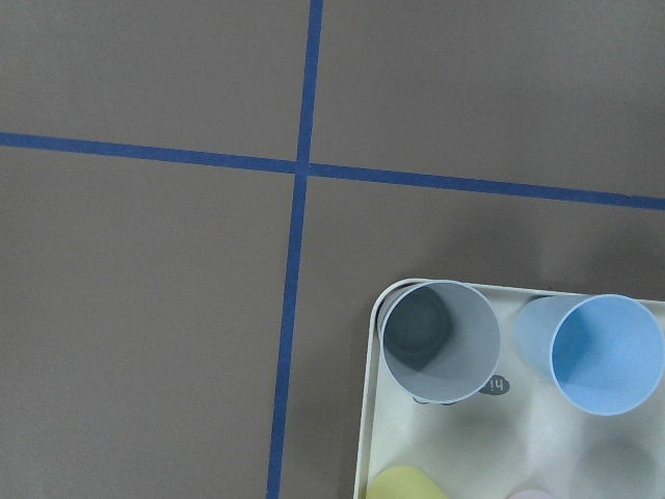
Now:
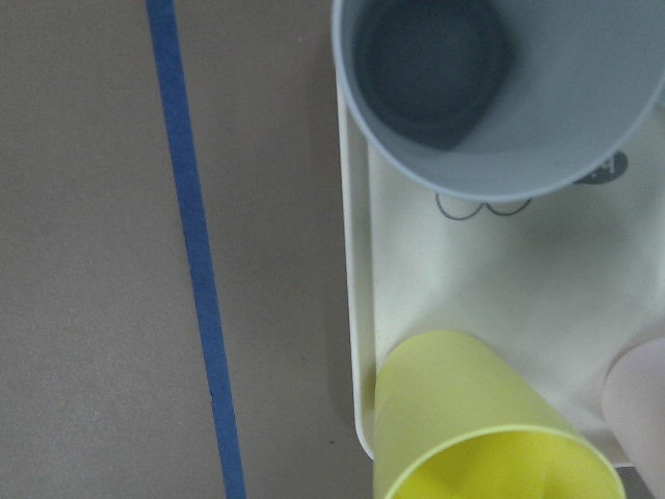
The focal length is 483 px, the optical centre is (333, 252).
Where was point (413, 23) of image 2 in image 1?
[407, 305]
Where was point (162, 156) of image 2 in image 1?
[275, 348]
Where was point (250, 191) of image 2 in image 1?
[315, 372]
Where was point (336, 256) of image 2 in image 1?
[354, 414]
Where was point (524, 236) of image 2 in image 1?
[455, 417]
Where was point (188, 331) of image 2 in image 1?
[264, 446]
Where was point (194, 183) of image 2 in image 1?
[287, 364]
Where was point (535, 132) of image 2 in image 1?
[455, 372]
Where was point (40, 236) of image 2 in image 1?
[198, 379]
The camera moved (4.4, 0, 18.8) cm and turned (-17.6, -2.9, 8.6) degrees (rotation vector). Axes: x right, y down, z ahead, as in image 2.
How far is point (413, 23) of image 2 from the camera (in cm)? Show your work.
Same point in image 1: (407, 305)
Lens distortion: small
Without the rotation = (407, 305) rotated by (17.6, 2.9, -8.6) degrees = (430, 141)
Disparity in y = 141 − 23 = 118 px
Pixels from centre = 141 − 252 = -111 px
Depth = (focal length × move down − pixels from centre × move ahead) / disparity = (483 × 0 − (-111) × 18.8) / 118 = (0 − (-2086.8)) / 118 = 2086.8 / 118 = 17.7 cm
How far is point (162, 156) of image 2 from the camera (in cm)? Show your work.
Same point in image 1: (275, 348)
Lens distortion: small
Without the rotation = (275, 348) rotated by (17.6, 2.9, -8.6) degrees = (304, 204)
Disparity in x = 304 − 162 = 142 px
Pixels from centre = 304 − 333 = -29 px
Depth = (focal length × move right − pixels from centre × move ahead) / disparity = (483 × 4.4 − (-29) × 18.8) / 142 = (2125.2 − (-545.2)) / 142 = 2670.4 / 142 = 18.8 cm
